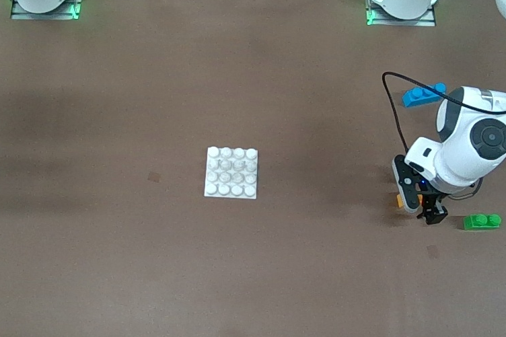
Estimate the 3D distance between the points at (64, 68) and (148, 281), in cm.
63.0
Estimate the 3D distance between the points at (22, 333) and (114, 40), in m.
0.793
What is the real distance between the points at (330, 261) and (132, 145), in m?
0.574
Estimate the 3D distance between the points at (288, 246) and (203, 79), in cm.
50.4
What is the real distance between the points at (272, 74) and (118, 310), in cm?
72.4
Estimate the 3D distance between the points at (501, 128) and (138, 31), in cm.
93.1
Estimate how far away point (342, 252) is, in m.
1.050
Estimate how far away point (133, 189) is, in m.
1.102
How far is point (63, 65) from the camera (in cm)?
121.6
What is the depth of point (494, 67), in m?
1.210
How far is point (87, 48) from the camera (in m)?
1.234
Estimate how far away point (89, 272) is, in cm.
103.4
